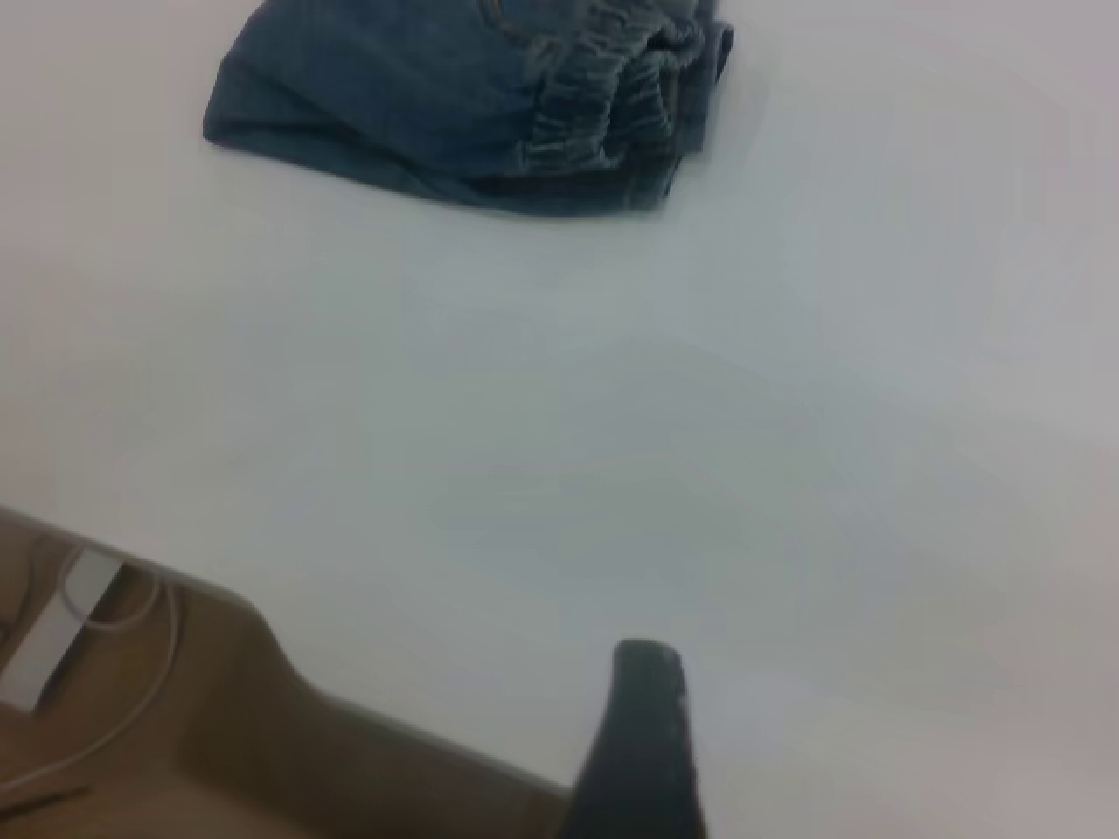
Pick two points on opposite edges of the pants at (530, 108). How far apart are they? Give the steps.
Actual span ≈ 29.3 cm
Edges: (207, 108), (708, 108)
Apparent span = 708 − 207 = 501 px
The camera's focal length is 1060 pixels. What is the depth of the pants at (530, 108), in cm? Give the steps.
Distance = focal length × actual span ÷ apparent span = 1060 × 29.3 ÷ 501 = 62.0 cm
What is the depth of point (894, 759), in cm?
43.1
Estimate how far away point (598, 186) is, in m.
0.59
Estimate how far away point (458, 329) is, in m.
0.55
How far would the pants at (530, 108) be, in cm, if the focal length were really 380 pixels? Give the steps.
Distance = focal length × actual span ÷ apparent span = 380 × 29.3 ÷ 501 = 22.2 cm
